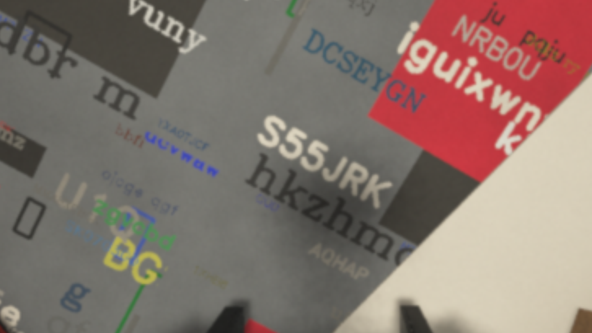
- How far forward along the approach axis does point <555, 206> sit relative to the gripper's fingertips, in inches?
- 0.4 inches
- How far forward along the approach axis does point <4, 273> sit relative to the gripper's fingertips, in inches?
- 0.4 inches
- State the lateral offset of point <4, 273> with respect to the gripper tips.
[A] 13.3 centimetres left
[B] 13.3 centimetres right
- A
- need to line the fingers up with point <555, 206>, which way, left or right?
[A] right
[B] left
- A
